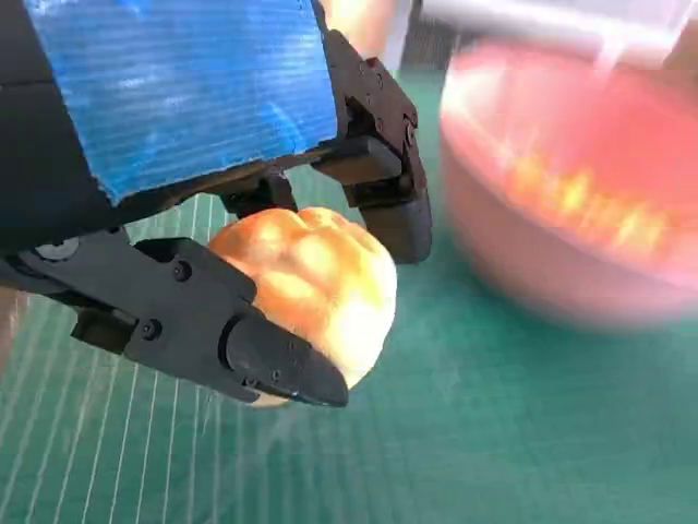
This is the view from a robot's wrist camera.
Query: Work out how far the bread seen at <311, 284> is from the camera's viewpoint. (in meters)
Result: around 0.112 m
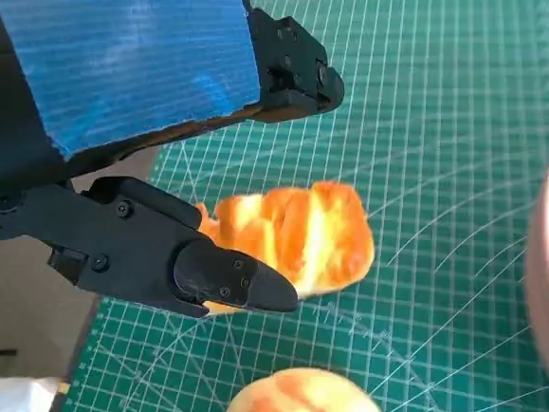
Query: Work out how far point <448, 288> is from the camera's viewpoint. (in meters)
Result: around 0.202 m
